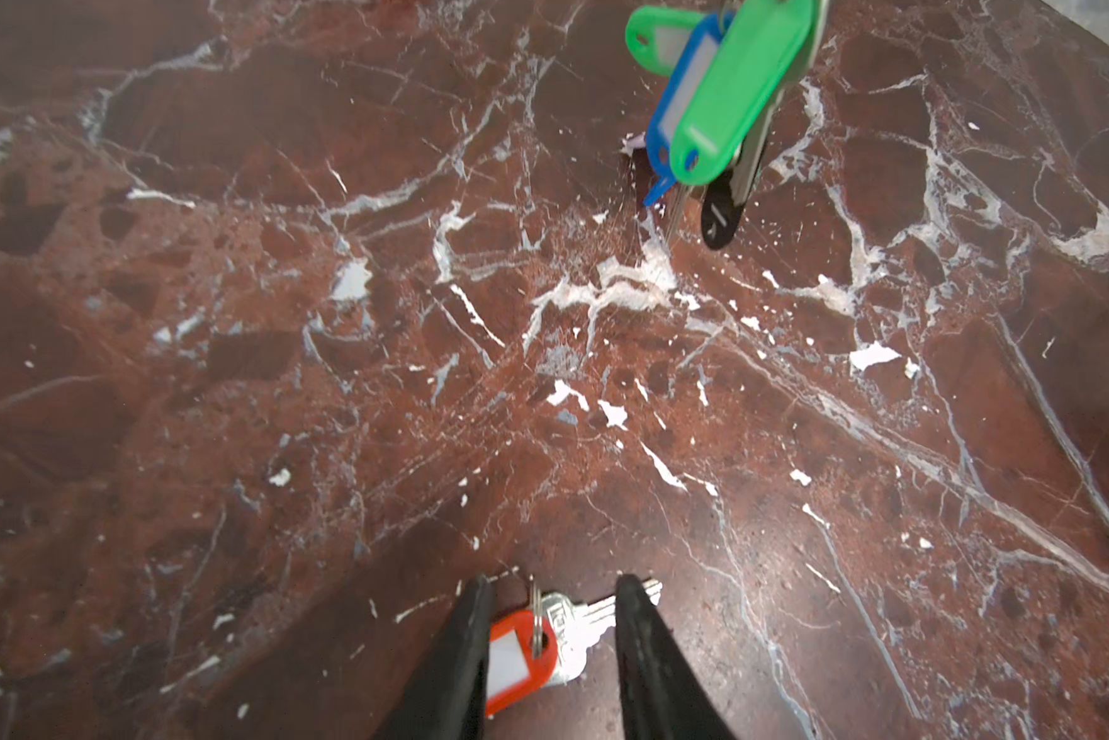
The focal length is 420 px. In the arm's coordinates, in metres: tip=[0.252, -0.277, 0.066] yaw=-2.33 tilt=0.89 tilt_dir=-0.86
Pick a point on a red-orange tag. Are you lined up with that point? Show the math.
Red-orange tag: at (513, 662)
Where the gripper would land if lowered straight down: (528, 590)
Offset right in the image ≈ -0.005 m
Offset up in the image ≈ -0.020 m
Image right, in the arm's axes = (cos(yaw), sin(yaw)) = (cos(-2.33), sin(-2.33)) = (-0.688, -0.725)
Image up, in the arm's axes = (-sin(yaw), cos(yaw)) = (0.725, -0.688)
Move = offset right × image right + offset up × image up = -0.005 × (-0.688, -0.725) + (-0.020) × (0.725, -0.688) = (-0.011, 0.017) m
New position = tip + move = (0.252, -0.277) + (-0.011, 0.017) = (0.241, -0.260) m
Length of the move = √((-0.011)² + 0.017²) = 0.02025 m
Lined up (within 0.02 m)? 0.02025 ≥ 0.02, so no
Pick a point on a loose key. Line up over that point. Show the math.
Loose key: at (573, 628)
Where the gripper would land if lowered straight down: (528, 590)
Offset right in the image ≈ 0.016 m
Offset up in the image ≈ -0.011 m
Image right, in the arm's axes = (cos(yaw), sin(yaw)) = (cos(-2.33), sin(-2.33)) = (-0.688, -0.725)
Image up, in the arm's axes = (-sin(yaw), cos(yaw)) = (0.725, -0.688)
Move = offset right × image right + offset up × image up = 0.016 × (-0.688, -0.725) + (-0.011) × (0.725, -0.688) = (-0.019, -0.004) m
New position = tip + move = (0.252, -0.277) + (-0.019, -0.004) = (0.233, -0.281) m
Length of the move = √((-0.019)² + (-0.004)²) = 0.019 m
Already lined up (within 0.02 m)? 0.019 < 0.02, so yes
